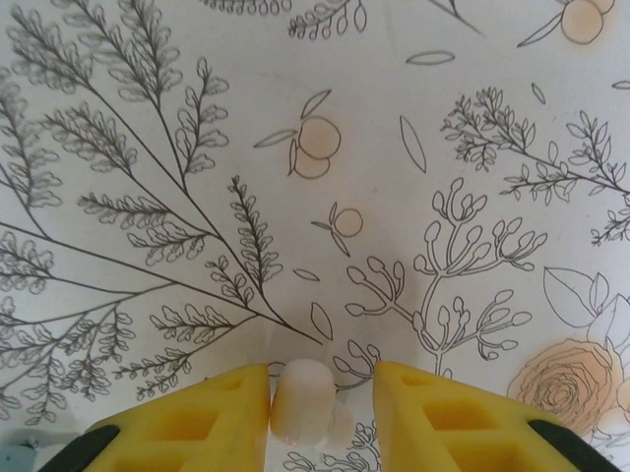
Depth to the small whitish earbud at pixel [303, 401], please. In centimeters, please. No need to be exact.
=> 9
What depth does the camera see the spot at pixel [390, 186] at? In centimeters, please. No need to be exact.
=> 9
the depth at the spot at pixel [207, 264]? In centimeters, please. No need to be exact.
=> 9
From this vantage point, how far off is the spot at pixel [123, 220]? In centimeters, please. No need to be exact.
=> 8
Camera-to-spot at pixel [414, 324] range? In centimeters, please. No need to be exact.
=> 10
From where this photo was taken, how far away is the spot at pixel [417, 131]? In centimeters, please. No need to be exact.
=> 9
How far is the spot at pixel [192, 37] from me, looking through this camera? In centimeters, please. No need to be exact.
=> 7
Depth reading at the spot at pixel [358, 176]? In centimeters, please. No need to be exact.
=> 9
